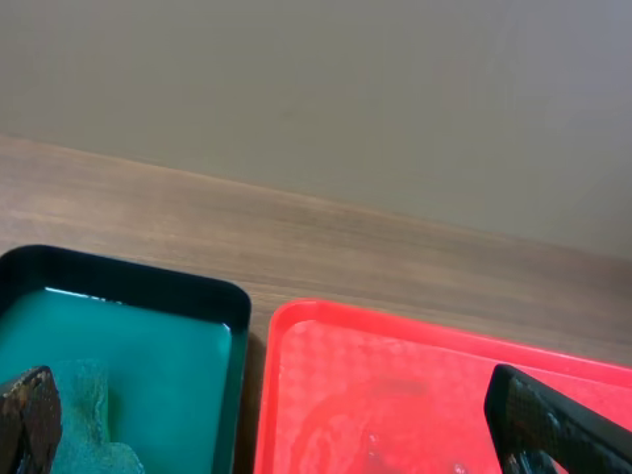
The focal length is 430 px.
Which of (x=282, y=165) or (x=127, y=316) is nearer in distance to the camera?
(x=127, y=316)

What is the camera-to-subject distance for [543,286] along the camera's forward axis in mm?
577

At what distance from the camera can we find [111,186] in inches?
20.10

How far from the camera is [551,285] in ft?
1.927

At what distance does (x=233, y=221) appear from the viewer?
1.686 ft

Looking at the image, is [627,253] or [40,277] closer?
[40,277]

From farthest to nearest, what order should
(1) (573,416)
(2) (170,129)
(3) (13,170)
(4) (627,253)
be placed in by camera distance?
1. (4) (627,253)
2. (2) (170,129)
3. (3) (13,170)
4. (1) (573,416)

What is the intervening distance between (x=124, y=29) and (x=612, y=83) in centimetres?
64.6

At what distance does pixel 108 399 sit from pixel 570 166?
0.681m

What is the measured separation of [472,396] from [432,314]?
11.0 centimetres

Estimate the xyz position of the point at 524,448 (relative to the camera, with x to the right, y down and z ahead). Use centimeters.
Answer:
(4.0, 4.1, 8.5)

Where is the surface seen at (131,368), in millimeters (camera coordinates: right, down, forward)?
(-129, 91, 285)

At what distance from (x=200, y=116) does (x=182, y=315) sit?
13.05 inches

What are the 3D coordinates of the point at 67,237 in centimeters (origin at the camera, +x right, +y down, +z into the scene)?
(-24.5, 0.1, 40.0)

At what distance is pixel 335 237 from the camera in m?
0.544

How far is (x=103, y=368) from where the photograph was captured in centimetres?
27.9

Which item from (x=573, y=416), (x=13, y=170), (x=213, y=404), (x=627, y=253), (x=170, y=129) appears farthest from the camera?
(x=627, y=253)

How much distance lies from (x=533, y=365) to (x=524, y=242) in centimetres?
32.9

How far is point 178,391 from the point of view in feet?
0.919

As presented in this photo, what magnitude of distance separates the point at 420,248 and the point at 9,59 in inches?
23.33

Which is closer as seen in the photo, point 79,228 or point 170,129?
point 79,228

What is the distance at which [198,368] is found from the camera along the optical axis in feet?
0.992

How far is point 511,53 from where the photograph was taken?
1.889 feet
